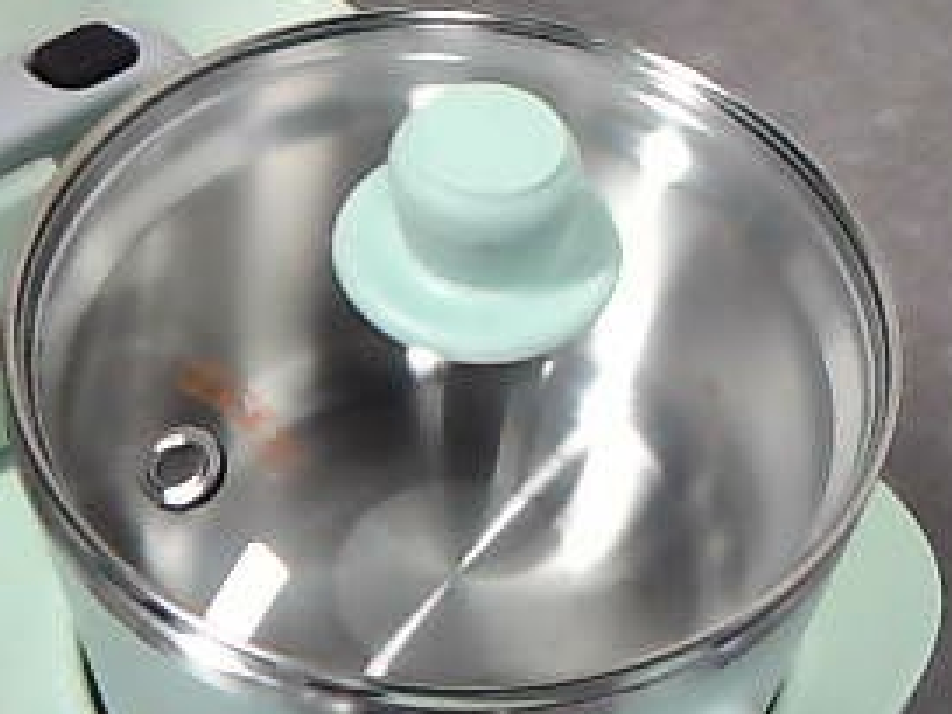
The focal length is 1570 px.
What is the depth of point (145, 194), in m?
0.305
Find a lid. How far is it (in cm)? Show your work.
Pixel: (453, 351)
Edge pixels: (8, 364), (894, 364)
Size in the image = 894 − 8 = 886 px
True size ≈ 15.4 cm
Depth = focal length × true size ÷ size in the image = 1570 × 15.4 ÷ 886 = 27.3 cm
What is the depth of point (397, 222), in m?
0.266
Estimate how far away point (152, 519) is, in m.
0.293
